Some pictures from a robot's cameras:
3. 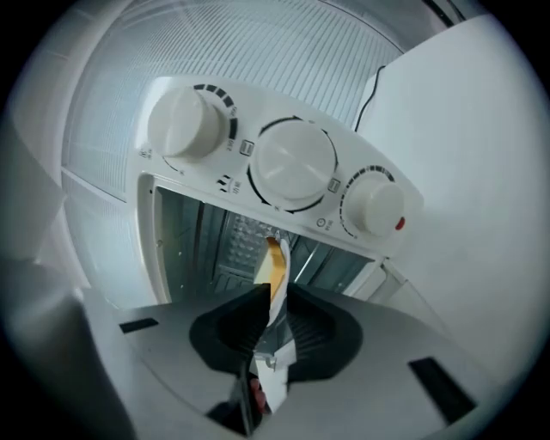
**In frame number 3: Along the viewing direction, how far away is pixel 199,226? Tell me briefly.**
Measured from the camera, pixel 199,226 is 0.162 m away.

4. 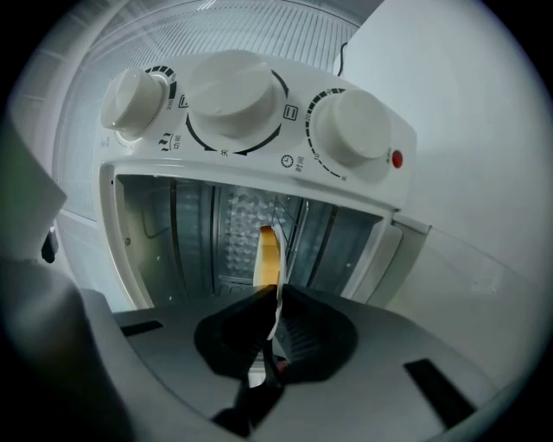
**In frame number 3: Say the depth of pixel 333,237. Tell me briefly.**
Pixel 333,237 has a depth from the camera of 0.095 m.

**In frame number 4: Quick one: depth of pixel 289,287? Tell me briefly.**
Pixel 289,287 sits 0.098 m from the camera.

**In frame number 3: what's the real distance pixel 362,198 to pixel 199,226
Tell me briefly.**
Going straight from pixel 362,198 to pixel 199,226 covers 0.183 m.

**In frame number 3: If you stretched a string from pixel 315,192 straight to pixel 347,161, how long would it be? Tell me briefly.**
The 3D distance between pixel 315,192 and pixel 347,161 comes to 0.036 m.

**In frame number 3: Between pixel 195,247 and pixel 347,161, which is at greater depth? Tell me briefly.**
Of pixel 195,247 and pixel 347,161, the more distant from the viewpoint is pixel 195,247.

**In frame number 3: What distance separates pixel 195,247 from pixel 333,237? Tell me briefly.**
Measured in 3D, the distance from pixel 195,247 to pixel 333,237 is 0.185 m.

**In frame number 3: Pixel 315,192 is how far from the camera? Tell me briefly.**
Looking through the camera, pixel 315,192 is about 0.061 m away.

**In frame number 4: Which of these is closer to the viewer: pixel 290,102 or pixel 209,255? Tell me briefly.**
Measured from the camera, the closer of pixel 290,102 and pixel 209,255 is pixel 290,102.

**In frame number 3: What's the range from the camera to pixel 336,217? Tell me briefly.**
The depth of pixel 336,217 is 0.086 m.

